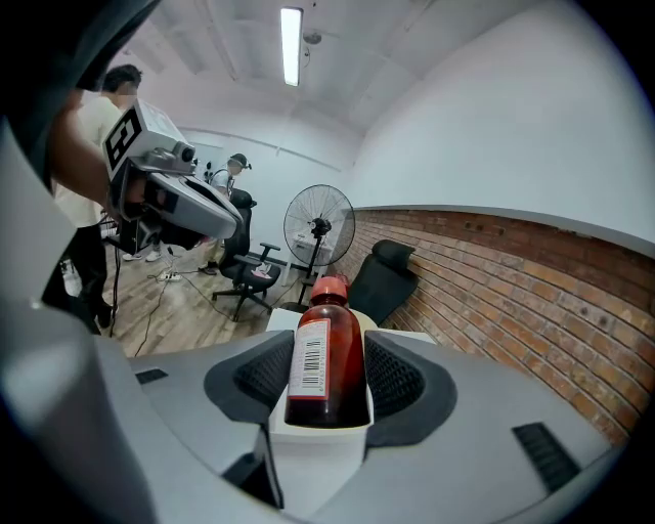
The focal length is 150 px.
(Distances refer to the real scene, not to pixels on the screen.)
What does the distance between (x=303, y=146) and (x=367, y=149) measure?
119.9 cm

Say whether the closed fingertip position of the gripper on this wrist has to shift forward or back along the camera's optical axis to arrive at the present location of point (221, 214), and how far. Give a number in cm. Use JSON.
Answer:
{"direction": "forward", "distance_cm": 2.3}

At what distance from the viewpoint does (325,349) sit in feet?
0.249

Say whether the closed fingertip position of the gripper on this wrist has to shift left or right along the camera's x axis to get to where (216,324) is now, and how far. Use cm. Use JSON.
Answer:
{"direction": "left", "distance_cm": 100.4}

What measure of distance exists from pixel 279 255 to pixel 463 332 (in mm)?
2952

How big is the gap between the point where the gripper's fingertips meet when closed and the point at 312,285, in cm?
106.8

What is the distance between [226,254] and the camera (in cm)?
124.7

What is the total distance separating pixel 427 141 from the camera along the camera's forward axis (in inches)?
34.90

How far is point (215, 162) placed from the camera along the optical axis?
7.669 feet

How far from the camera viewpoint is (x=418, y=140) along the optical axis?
99.6cm

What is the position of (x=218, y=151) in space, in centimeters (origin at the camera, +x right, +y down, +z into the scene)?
(-213.9, -206.4, 228.5)

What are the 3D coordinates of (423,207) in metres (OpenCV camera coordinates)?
(0.613, -0.336, 0.901)

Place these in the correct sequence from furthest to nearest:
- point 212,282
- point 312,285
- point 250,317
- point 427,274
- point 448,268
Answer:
point 212,282 > point 250,317 > point 312,285 > point 427,274 > point 448,268

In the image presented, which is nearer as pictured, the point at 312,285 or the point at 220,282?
the point at 312,285

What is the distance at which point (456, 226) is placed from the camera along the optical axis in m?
0.725

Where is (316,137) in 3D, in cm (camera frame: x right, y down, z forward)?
(-23.5, -228.6, 250.6)

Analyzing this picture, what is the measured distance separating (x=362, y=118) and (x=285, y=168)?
5.623ft

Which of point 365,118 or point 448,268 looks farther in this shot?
point 365,118

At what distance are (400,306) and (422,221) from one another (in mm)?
625

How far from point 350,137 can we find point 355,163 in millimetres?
577

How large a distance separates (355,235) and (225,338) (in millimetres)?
1894

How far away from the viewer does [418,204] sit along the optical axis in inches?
35.53

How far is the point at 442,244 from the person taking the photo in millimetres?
805

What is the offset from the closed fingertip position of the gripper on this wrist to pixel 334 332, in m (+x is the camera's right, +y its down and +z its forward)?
(0.010, -0.011, -0.022)

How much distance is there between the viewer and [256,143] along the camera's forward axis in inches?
92.44

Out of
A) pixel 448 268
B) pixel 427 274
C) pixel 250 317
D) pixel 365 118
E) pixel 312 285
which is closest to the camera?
pixel 448 268

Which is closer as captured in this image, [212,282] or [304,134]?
[212,282]
